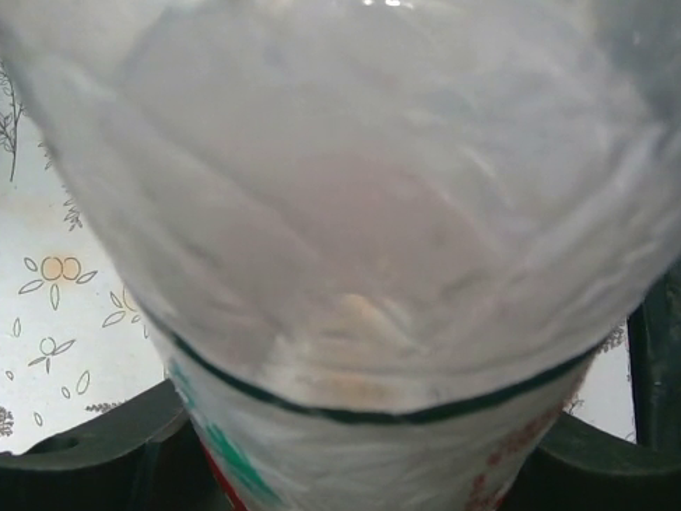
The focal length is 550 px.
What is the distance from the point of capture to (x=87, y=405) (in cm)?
22.0

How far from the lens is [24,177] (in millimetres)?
229

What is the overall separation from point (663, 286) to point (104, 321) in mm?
228

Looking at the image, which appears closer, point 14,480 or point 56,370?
point 14,480

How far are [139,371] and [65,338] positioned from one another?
0.110 ft

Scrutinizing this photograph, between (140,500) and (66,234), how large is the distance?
0.184 m

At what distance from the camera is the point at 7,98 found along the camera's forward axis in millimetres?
231

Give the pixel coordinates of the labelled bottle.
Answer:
(376, 219)

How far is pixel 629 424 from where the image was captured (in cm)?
21.1

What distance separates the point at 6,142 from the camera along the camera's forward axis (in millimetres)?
230

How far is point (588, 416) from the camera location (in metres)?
0.212

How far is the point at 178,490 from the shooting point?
0.266 feet

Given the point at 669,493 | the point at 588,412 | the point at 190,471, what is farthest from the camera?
the point at 588,412

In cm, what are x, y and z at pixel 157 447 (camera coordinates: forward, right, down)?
(7.4, -2.5, 2.6)

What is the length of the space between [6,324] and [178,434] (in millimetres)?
182

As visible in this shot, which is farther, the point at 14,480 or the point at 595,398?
the point at 595,398

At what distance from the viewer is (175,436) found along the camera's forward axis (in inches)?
3.14

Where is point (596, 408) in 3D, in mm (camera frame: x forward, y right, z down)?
(213, 102, 61)
